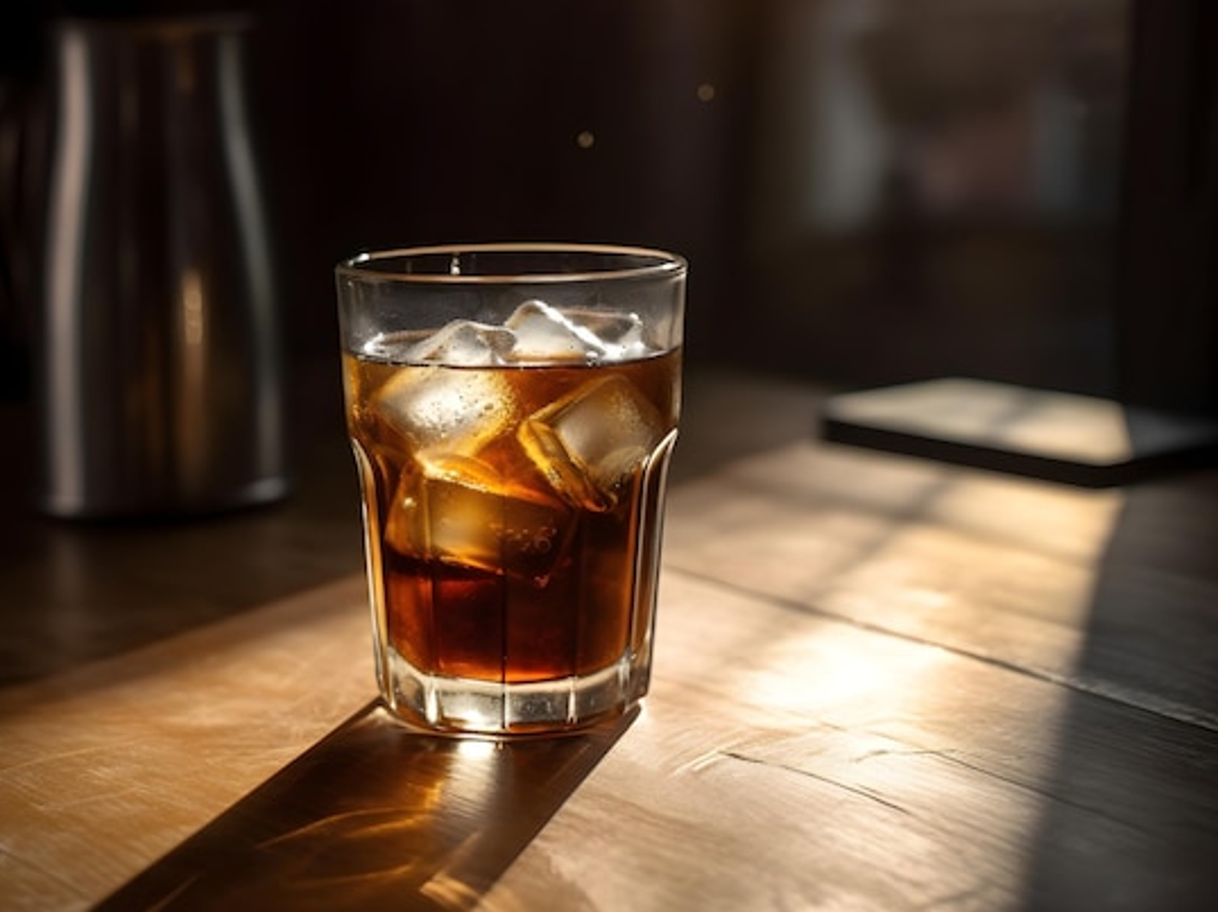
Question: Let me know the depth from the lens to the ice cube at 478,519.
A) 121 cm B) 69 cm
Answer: B)

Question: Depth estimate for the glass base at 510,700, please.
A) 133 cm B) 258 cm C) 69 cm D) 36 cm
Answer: C)

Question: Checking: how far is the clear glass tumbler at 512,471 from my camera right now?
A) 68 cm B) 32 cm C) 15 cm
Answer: A)

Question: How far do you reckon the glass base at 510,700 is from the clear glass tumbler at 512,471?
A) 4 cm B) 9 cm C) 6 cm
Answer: C)

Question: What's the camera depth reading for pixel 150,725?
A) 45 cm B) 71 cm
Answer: B)

